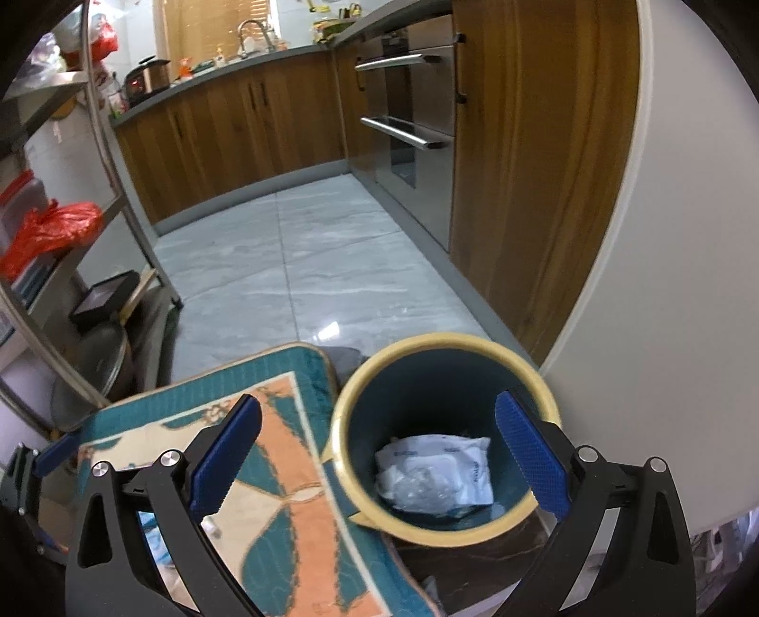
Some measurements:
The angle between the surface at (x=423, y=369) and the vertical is 10°.
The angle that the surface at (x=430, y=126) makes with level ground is 90°.
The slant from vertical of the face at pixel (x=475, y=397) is 11°.
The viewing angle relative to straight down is 44°.
